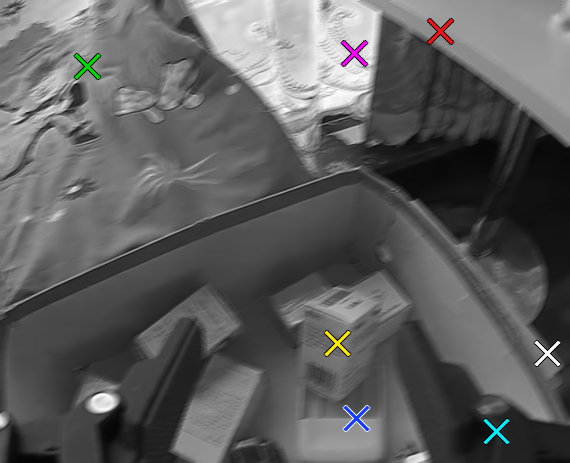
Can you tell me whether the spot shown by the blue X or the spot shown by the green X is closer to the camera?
The spot shown by the blue X

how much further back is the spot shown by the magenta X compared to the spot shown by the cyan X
86.2 centimeters

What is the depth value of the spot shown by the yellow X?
25.6 centimeters

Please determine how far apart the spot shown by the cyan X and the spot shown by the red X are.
29.3 centimeters

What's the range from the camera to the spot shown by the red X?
26.8 centimeters

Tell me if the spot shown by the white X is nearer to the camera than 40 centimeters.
Yes

